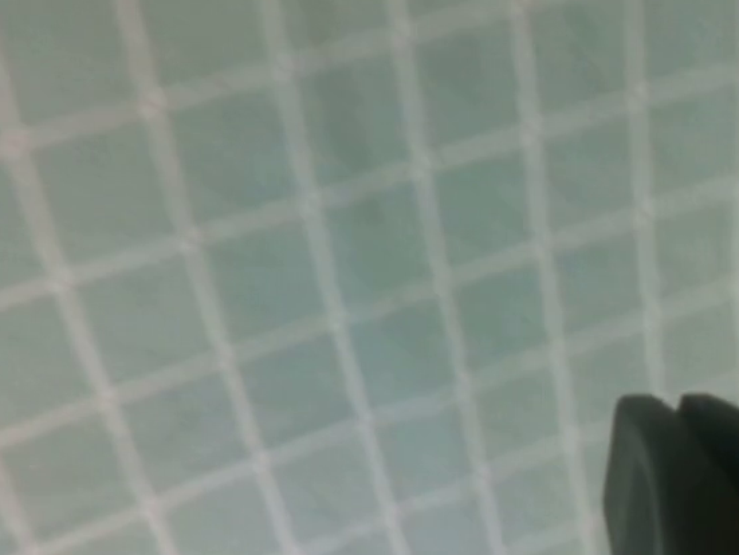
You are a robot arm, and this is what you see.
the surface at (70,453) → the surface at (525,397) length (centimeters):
17.0
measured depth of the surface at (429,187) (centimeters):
28.4
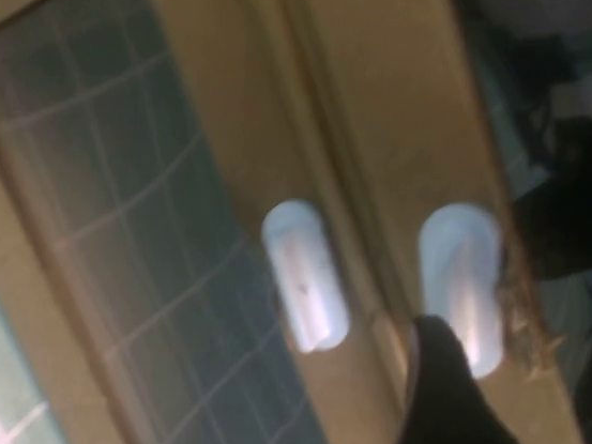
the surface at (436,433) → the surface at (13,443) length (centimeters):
20.2
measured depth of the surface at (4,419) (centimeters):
22.7
